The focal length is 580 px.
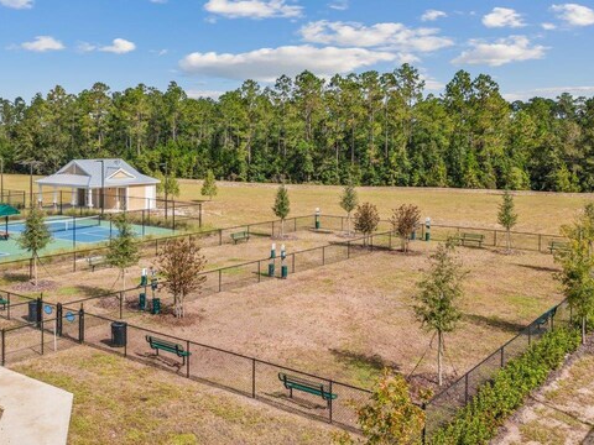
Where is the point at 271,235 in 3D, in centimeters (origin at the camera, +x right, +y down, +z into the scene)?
(-210, 108, 4736)

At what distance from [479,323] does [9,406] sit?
18.2 m

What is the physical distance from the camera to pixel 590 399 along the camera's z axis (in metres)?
17.3

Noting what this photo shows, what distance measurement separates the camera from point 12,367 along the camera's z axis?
18.1 metres

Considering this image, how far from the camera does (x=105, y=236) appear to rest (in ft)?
147

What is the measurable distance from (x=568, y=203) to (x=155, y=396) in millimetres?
71421

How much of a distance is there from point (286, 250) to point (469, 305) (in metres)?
16.1

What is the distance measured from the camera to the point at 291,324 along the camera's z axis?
78.0 feet

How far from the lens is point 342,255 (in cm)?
4016

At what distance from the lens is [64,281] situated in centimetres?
3008

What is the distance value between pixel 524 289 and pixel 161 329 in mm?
19465

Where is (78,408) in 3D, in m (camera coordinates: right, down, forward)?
(-5.87, 5.01, 15.27)

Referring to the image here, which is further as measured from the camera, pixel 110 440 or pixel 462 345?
pixel 462 345

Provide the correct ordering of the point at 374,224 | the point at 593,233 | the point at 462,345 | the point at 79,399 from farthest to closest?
the point at 374,224 → the point at 593,233 → the point at 462,345 → the point at 79,399

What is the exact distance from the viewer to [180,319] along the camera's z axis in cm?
2383

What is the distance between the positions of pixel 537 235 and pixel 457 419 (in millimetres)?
36474

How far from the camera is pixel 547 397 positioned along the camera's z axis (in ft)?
56.9

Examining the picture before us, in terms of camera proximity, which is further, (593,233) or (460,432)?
(593,233)

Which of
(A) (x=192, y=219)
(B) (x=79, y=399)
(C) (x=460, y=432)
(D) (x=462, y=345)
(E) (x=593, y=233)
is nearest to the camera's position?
(C) (x=460, y=432)

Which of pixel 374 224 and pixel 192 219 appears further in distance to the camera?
pixel 192 219

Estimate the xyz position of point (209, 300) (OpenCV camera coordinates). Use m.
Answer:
(-4.13, 3.72, 27.11)

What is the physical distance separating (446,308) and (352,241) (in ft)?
89.8

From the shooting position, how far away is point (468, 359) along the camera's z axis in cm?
2025
